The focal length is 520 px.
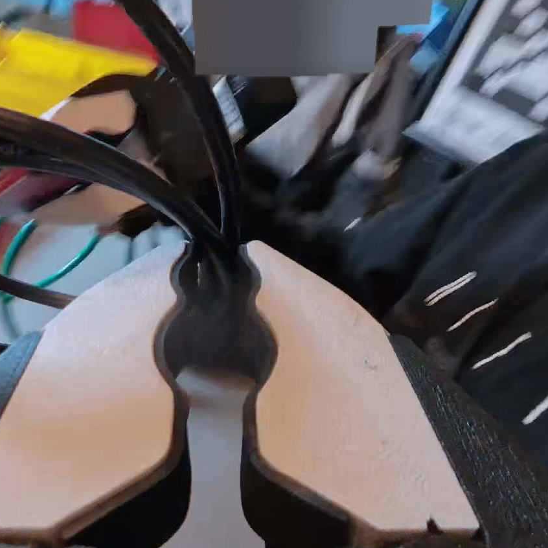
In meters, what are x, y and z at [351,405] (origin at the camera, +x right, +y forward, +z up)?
(0.012, 0.082, -0.021)

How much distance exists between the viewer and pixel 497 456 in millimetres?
76

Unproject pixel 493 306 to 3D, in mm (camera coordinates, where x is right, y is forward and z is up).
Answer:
(138, 351, -21)

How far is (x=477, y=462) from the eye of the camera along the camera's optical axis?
0.075 meters

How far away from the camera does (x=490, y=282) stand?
0.368 metres

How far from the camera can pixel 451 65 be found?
765 millimetres

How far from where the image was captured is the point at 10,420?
0.073m

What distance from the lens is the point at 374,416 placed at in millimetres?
81

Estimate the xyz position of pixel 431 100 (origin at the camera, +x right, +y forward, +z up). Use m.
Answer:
(0.222, 0.787, 0.248)

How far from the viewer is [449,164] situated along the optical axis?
87.3cm

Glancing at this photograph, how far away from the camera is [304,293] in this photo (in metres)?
0.108

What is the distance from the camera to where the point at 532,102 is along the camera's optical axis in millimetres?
706
